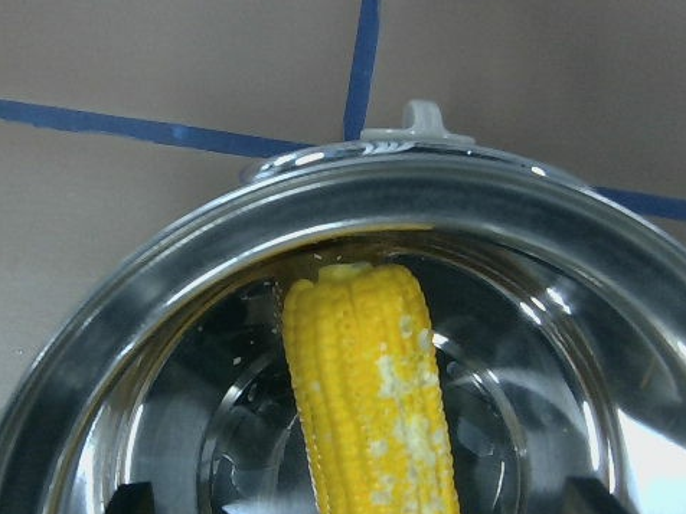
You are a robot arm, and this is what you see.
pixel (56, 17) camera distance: 292 millimetres
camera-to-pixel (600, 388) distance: 245 millimetres
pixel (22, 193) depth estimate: 292 millimetres
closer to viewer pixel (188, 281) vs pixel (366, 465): Pixel (188, 281)
